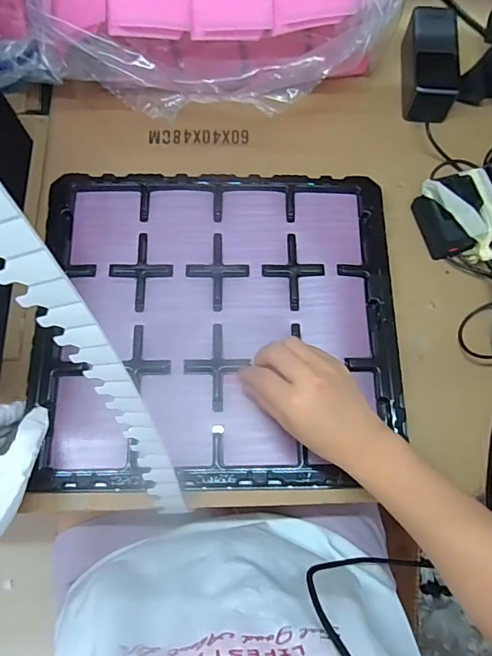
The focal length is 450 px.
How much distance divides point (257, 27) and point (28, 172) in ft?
1.00

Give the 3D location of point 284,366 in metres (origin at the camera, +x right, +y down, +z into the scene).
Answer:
(0.033, 0.034, 0.392)

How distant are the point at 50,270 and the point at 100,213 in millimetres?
305

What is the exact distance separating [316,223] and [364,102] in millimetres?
192

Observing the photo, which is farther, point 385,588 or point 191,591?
point 385,588

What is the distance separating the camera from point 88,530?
21.47 inches

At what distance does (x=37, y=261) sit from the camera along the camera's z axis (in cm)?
21.7

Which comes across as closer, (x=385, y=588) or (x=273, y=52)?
(x=385, y=588)

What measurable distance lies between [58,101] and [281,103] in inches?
11.43

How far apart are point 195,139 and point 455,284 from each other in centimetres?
35.1

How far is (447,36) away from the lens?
54.9cm

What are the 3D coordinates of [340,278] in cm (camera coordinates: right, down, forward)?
(10.2, -5.3, 48.9)

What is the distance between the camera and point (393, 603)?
1.546 feet

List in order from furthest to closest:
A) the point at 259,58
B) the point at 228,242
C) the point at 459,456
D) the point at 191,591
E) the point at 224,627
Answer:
1. the point at 259,58
2. the point at 228,242
3. the point at 459,456
4. the point at 191,591
5. the point at 224,627

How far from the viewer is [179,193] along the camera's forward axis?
512mm

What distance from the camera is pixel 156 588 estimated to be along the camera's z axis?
0.39 metres

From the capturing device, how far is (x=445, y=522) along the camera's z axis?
0.34 meters

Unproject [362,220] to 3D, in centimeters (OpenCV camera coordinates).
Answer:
(13.1, -12.1, 51.3)

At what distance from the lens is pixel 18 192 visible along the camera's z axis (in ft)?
1.74

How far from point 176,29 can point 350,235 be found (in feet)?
0.90

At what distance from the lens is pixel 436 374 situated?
1.563 feet

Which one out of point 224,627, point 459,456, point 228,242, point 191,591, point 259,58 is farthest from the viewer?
point 259,58

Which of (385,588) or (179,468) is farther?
(385,588)
